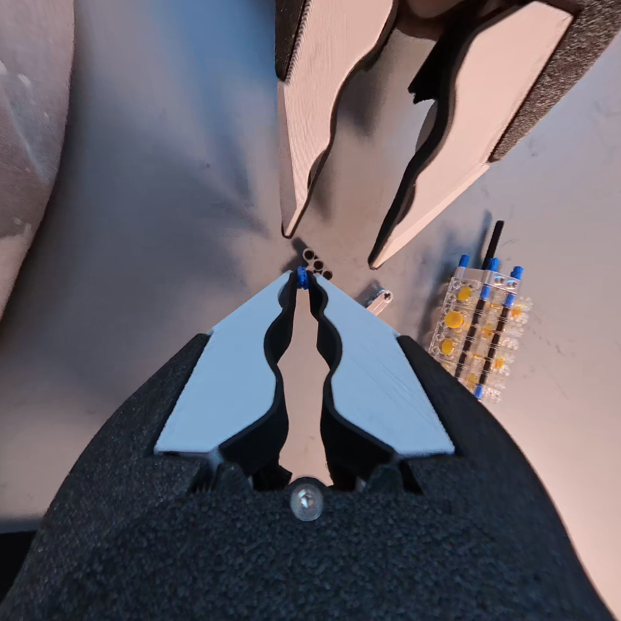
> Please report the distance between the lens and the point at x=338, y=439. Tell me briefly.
Somewhere near 0.072 m.
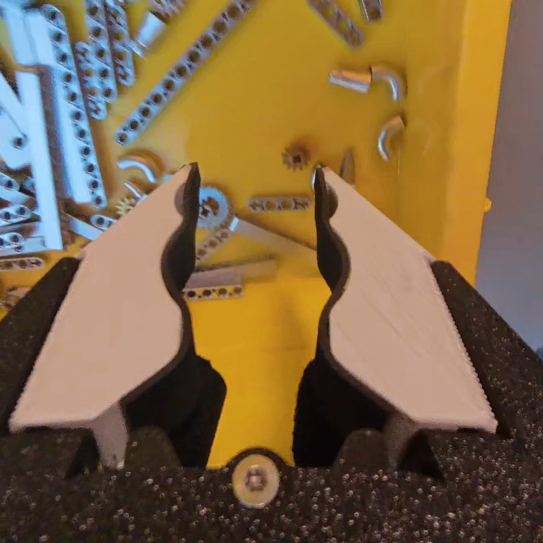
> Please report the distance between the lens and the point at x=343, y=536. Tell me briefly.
Somewhere near 0.052 m.
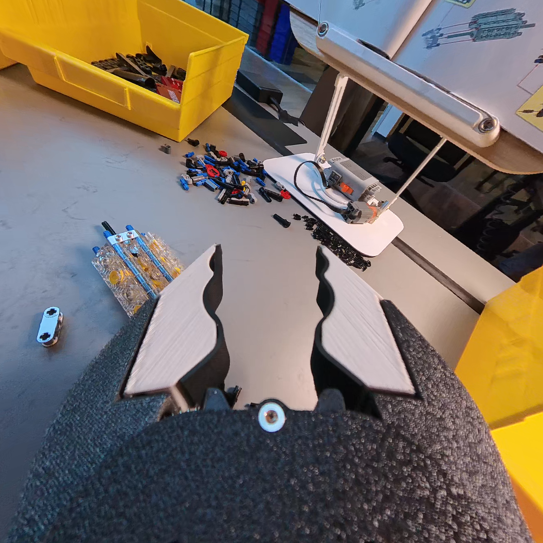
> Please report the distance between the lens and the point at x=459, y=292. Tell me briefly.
Somewhere near 0.330 m.
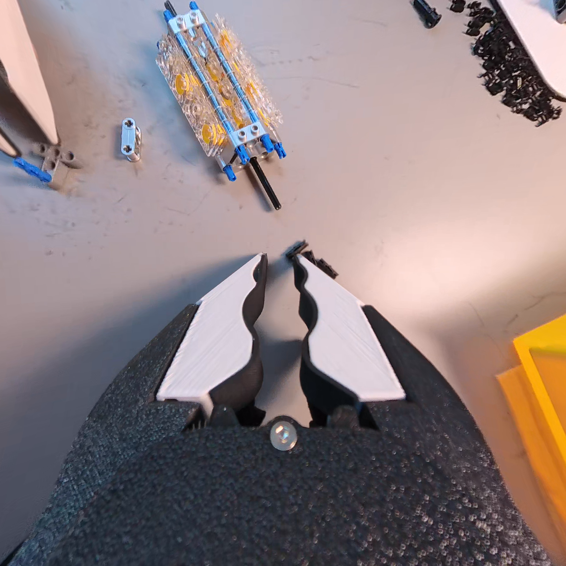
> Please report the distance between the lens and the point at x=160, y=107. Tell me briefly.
Somewhere near 0.155 m.
